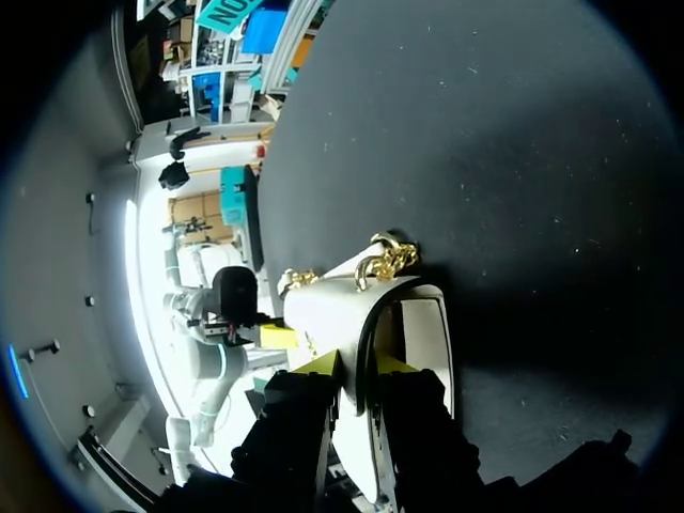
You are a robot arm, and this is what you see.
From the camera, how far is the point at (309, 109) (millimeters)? Close to 229 millimeters.
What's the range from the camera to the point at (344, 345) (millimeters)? That's 103 millimeters.
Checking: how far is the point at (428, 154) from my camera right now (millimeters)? That's 103 millimeters.
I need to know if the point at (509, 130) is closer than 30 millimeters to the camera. no
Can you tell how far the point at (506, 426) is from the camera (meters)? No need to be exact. 0.08 meters or so.
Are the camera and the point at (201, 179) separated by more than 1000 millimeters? yes
